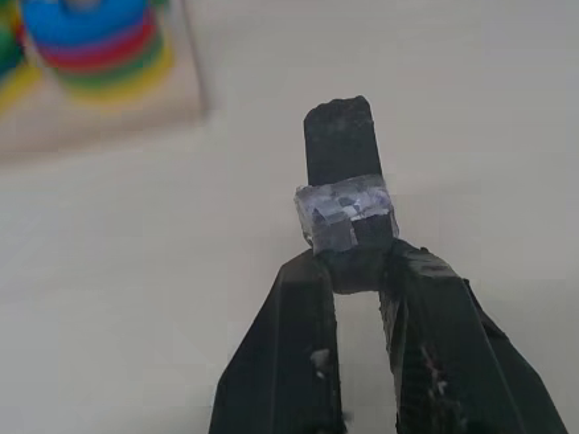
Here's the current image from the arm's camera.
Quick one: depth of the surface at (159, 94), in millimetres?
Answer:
Approx. 241 millimetres.
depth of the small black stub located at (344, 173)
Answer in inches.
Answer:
Approx. 3.9 inches.
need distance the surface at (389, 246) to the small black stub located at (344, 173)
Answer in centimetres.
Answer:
Approx. 1.7 centimetres.
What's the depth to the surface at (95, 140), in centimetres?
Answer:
Approx. 23.5 centimetres.
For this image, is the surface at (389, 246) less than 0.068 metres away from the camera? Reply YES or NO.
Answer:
NO.
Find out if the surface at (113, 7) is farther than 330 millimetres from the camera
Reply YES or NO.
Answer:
NO.
